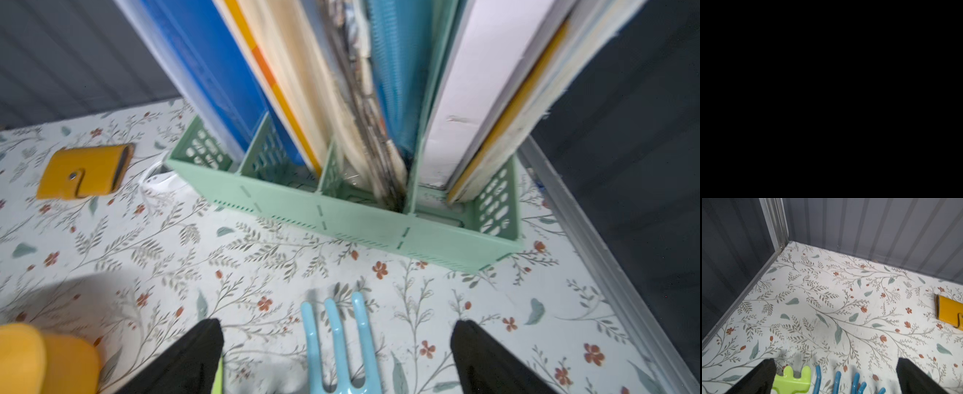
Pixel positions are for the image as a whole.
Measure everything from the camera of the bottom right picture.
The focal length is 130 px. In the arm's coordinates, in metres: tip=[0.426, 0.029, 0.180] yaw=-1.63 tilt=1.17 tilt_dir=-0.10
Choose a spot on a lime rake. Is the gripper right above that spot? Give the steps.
Lime rake: pixel (791, 384)
Going straight down, the gripper lands at: (825, 389)
Offset right in the image ≈ -0.056 m
Offset up in the image ≈ 0.006 m
Image right, in the arm's axes = (cos(yaw), sin(yaw)) = (cos(-1.63), sin(-1.63)) = (-0.059, -0.998)
Image up, in the arm's axes = (-sin(yaw), cos(yaw)) = (0.998, -0.059)
Move = offset right × image right + offset up × image up = -0.056 × (-0.059, -0.998) + 0.006 × (0.998, -0.059) = (0.009, 0.056) m
Goal = tip + move = (0.426, 0.029) + (0.009, 0.056) = (0.435, 0.085) m
Distance to move = √(0.009² + 0.056²) = 0.057 m
Lined up (within 0.02 m)? 0.057 ≥ 0.02, so no
